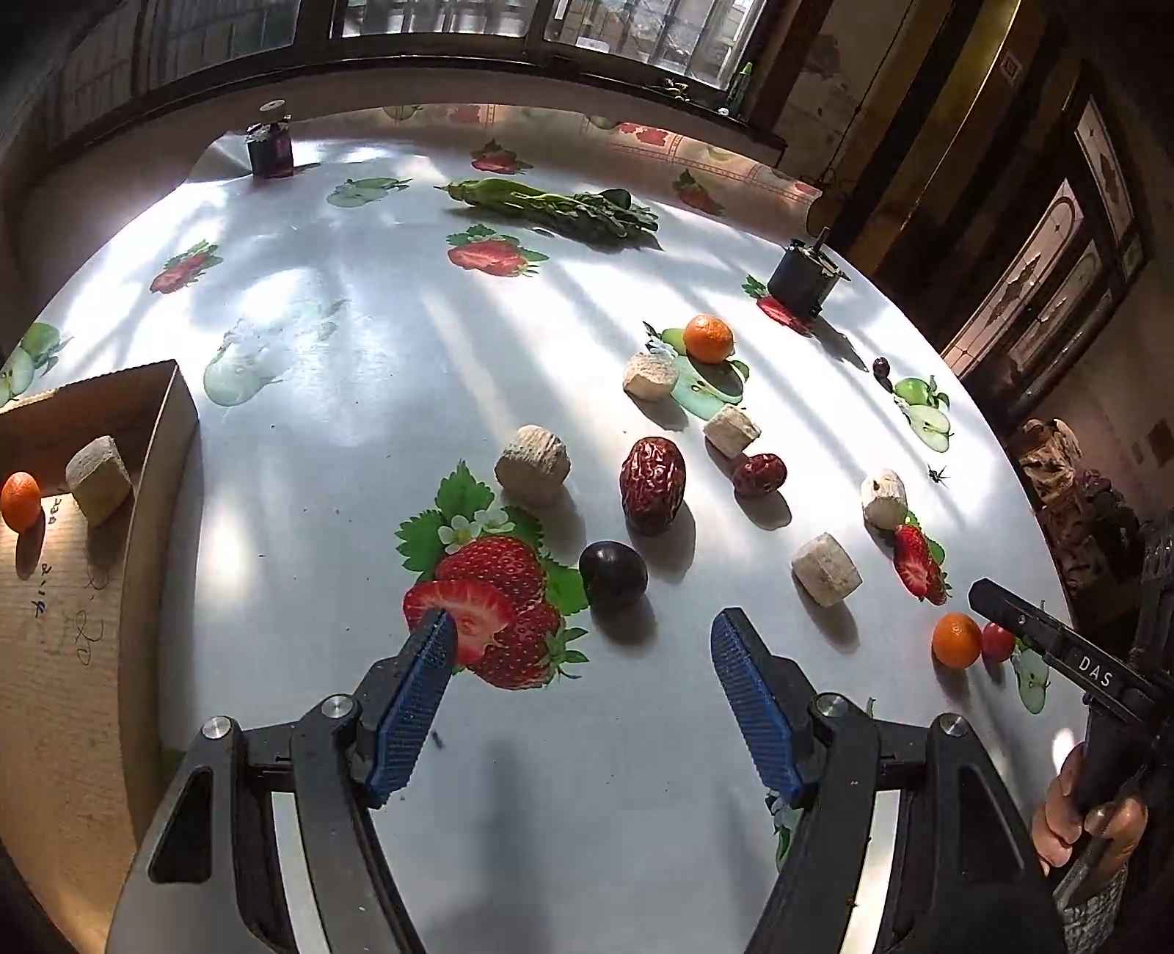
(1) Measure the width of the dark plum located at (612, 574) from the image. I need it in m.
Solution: It measures about 0.024 m.
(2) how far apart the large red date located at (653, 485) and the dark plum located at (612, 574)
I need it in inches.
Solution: Close to 1.7 in.
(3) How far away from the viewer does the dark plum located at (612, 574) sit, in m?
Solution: About 0.161 m.
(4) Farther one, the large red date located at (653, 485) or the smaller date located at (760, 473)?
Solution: the smaller date
